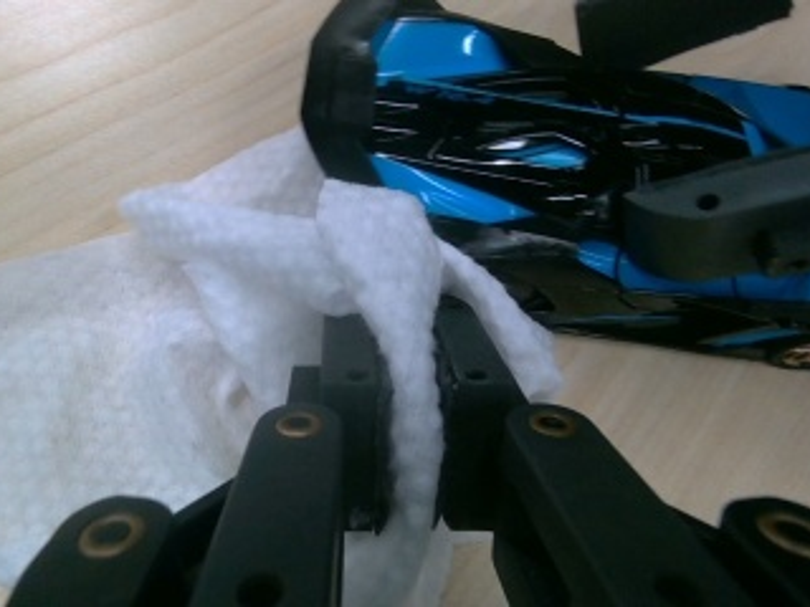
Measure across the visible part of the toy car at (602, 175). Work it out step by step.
Actual span: about 5.8 cm
Opposite edges: (567, 332), (626, 71)
Span in pixels = sqrt((626 - 567)^2 + (332 - 71)^2) = 268 px
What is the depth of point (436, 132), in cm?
10.9
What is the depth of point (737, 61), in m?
0.174
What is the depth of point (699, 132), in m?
0.106
